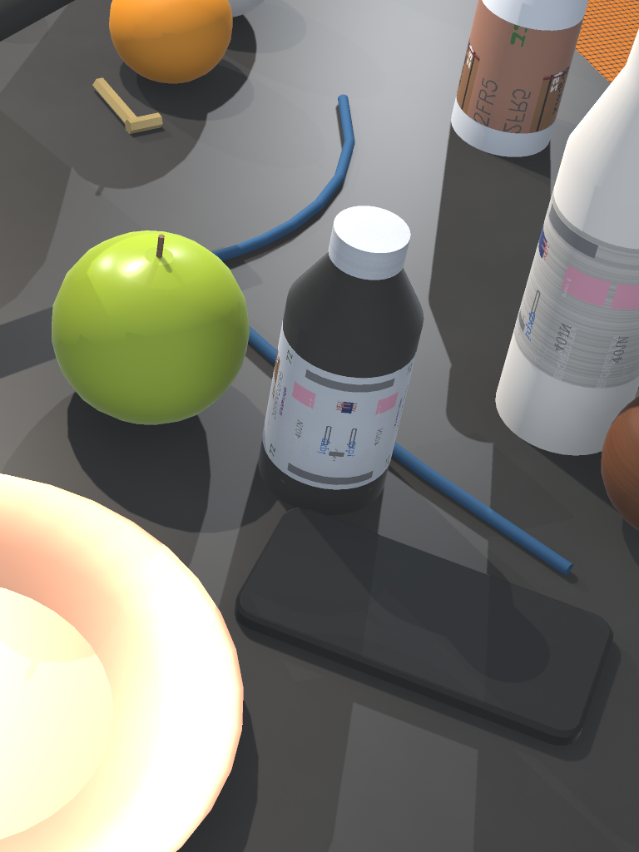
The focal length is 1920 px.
[request] Tell me how far it is between the bottle located at <343, 368> and the hex key located at <125, 111>. In cm, please. Round it.
[reply] around 30 cm
[request] Nearer to camera: the point at <108, 311>, or the hex key located at <125, 111>?
[reply] the point at <108, 311>
[request] Estimate the distance between the camera and the bottle located at <343, 368>. In cm, please. Round it.
[reply] around 75 cm
[request] For this image, determine the depth of the point at <519, 693>. In cm, please. Round it.
[reply] around 73 cm
[request] Tell me the distance from the viewpoint to the point at <472, 649>. In cm, please. Round it.
[reply] around 75 cm
[request] Estimate the distance that separates the point at <445, 603> and the point at <310, 306>. In cm, please. Round it.
[reply] around 13 cm
[request] Determine the distance from the point at <472, 649> to the point at <519, 693>. In cm, please. Round it.
[reply] around 3 cm
